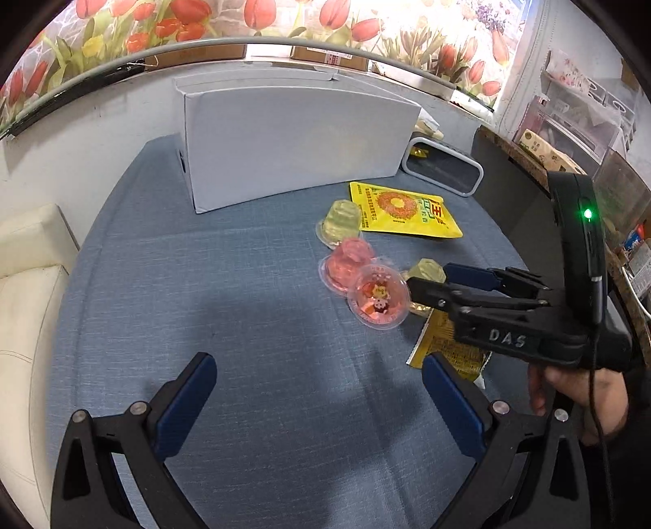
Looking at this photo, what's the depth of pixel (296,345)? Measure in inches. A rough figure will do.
approximately 6 inches
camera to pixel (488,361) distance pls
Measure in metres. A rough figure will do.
approximately 0.18 metres
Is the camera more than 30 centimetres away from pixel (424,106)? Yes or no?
yes
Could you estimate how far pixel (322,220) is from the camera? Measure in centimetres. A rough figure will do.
approximately 24 centimetres
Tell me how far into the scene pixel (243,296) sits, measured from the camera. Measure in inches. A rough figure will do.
approximately 7 inches
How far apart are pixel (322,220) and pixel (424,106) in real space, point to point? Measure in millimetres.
approximately 524 millimetres
